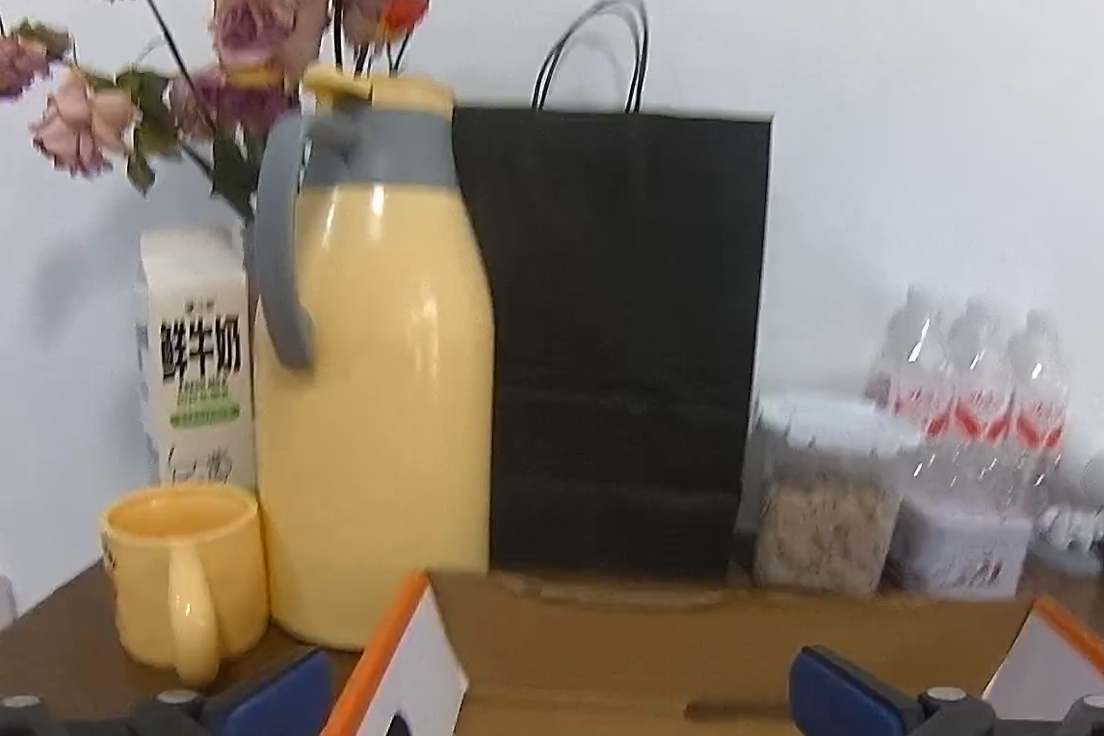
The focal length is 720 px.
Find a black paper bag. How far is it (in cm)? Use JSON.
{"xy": [617, 229], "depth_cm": 46.0}
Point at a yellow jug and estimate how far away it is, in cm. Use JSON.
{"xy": [372, 359], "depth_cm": 34.4}
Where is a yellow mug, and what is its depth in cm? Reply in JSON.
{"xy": [184, 546], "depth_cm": 32.1}
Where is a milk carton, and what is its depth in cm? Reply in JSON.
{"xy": [195, 351], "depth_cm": 42.9}
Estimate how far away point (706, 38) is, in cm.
50.8
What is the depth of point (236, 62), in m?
0.34
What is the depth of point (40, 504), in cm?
66.4
